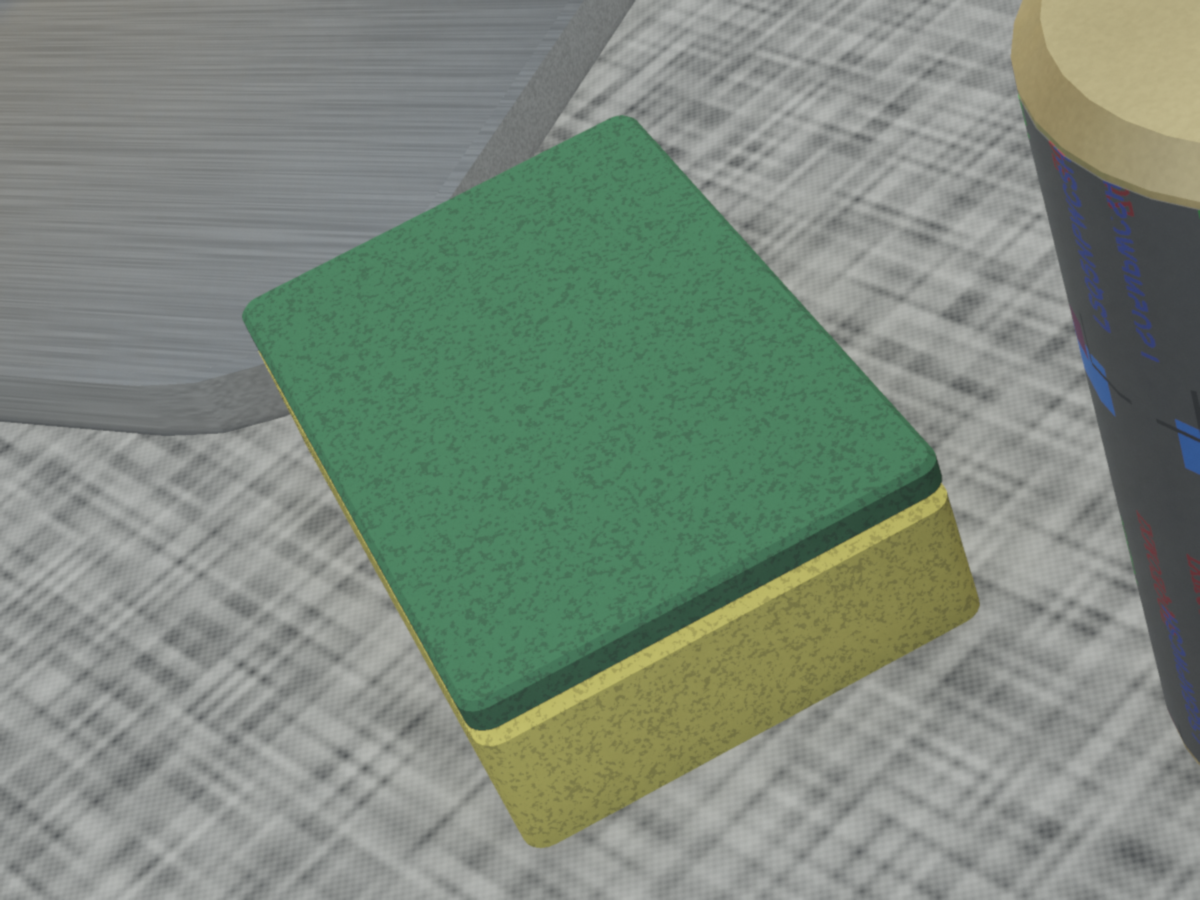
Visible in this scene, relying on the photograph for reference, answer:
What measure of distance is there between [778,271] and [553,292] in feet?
0.181

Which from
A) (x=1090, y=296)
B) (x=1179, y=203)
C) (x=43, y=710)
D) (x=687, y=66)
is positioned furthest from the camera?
(x=687, y=66)

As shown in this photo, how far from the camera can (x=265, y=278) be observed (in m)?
0.489

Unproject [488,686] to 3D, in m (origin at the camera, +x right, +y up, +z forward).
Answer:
(-0.015, -0.031, 0.349)

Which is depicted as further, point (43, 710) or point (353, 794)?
point (43, 710)

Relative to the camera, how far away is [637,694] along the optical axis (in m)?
0.357

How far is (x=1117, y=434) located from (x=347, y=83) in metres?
0.263

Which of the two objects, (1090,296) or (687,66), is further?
(687,66)

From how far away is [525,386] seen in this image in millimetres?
394

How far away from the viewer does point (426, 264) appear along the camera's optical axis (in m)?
0.425

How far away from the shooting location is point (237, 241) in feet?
1.644

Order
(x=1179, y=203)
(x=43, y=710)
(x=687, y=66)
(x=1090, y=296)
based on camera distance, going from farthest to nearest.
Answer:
(x=687, y=66), (x=43, y=710), (x=1090, y=296), (x=1179, y=203)

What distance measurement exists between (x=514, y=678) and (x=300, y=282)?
0.354 ft

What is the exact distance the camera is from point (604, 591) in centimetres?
35.6

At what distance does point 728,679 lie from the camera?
362 millimetres

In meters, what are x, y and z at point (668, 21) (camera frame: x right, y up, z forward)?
(0.013, 0.084, 0.518)

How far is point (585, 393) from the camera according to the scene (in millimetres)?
389

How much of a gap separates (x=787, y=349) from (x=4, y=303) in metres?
0.192

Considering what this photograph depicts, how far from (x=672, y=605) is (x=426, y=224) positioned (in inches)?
4.23

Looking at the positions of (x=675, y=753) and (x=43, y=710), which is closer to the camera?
(x=675, y=753)

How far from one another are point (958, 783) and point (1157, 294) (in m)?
0.101

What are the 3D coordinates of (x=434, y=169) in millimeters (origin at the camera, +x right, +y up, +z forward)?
(-31, 53, 499)

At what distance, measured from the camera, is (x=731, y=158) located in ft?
1.567
